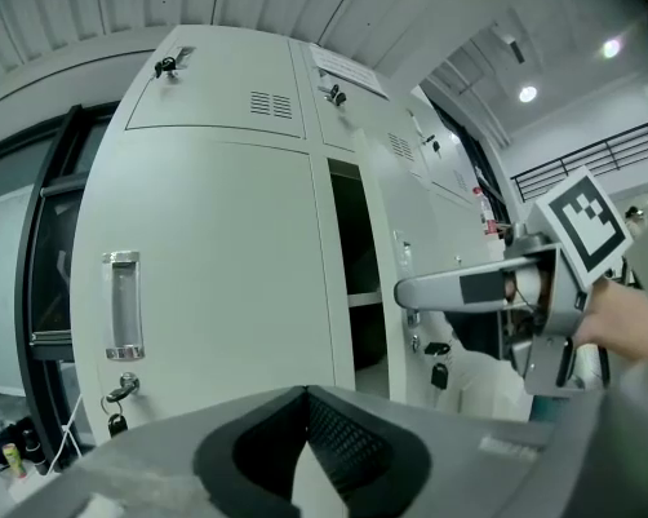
At what distance from the camera does the spot at [209, 313] appear? Roughly is fine. Tell me briefly.
Answer: It's about 16 centimetres away.
How far do you reckon the spot at [209, 313] is from the spot at [140, 184]? Roughly is fine. Tell me briefly.
Answer: ~17 centimetres
Give me the depth of the spot at [408, 151]. Roughly is fine. Tell me briefly.
Answer: Its depth is about 42 centimetres.
